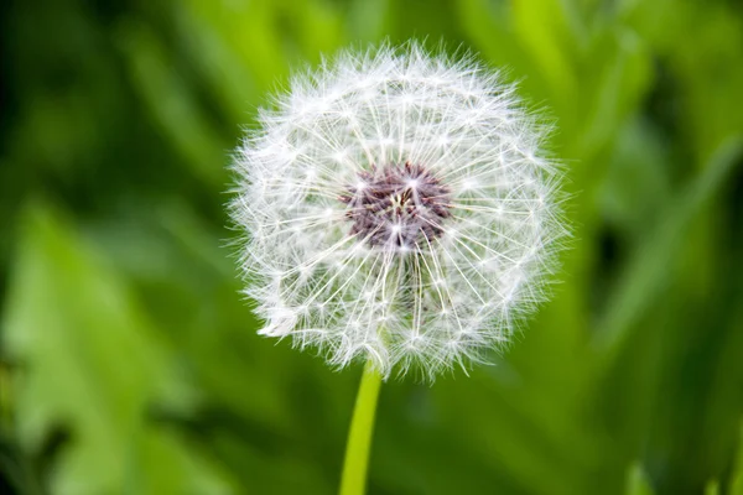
distance camera to the dark center of seed head seen at <398, 206>: 7.8 inches.
distance camera to point <452, 284>: 8.2 inches.
distance camera to point <275, 119>: 8.5 inches.
distance camera to point <285, 129>: 8.5 inches.
distance camera to point <424, 140>: 8.4 inches.
